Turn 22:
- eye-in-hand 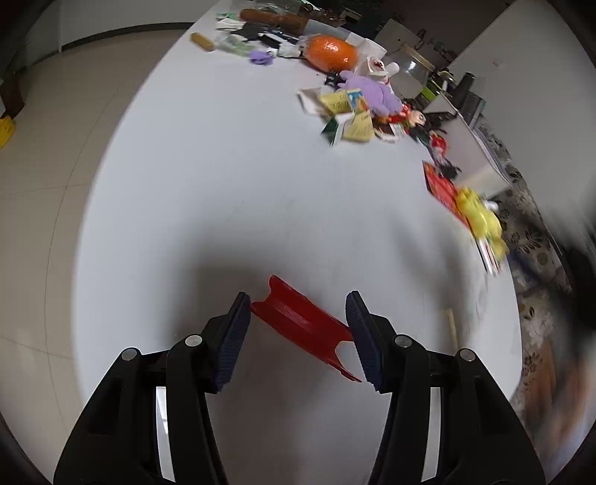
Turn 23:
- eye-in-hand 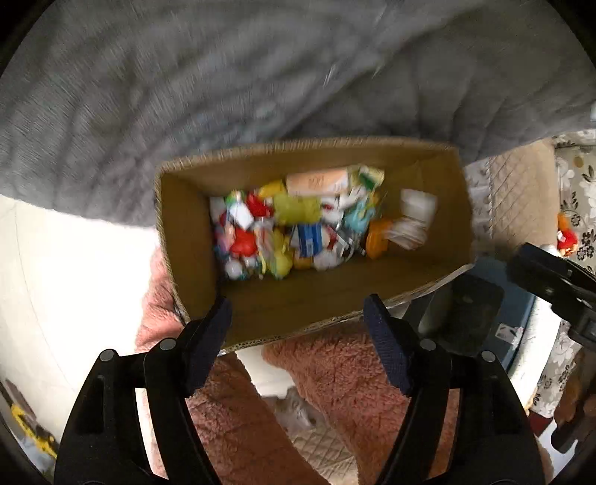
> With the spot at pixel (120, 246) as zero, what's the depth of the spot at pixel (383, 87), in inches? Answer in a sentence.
I'd say -13.3 in.
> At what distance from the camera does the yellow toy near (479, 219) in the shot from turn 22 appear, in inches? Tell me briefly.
Looks like 13.8 in.
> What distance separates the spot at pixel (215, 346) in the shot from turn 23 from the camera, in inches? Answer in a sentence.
It's about 3.5 in away.
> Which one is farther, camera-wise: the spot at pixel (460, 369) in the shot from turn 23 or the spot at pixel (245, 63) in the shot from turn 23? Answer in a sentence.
I think the spot at pixel (245, 63) in the shot from turn 23.
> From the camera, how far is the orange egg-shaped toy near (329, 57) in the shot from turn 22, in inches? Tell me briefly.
Around 12.5 in.
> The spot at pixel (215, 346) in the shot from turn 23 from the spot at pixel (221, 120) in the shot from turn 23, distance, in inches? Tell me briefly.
About 6.4 in, straight-line.
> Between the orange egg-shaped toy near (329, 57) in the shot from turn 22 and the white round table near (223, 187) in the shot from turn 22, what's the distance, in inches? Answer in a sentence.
They're about 13.2 in apart.
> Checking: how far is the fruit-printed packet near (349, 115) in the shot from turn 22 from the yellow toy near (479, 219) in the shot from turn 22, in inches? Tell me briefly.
approx 13.0 in
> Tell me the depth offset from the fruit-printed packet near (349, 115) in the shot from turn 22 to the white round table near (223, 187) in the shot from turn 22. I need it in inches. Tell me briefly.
Close to -2.5 in.
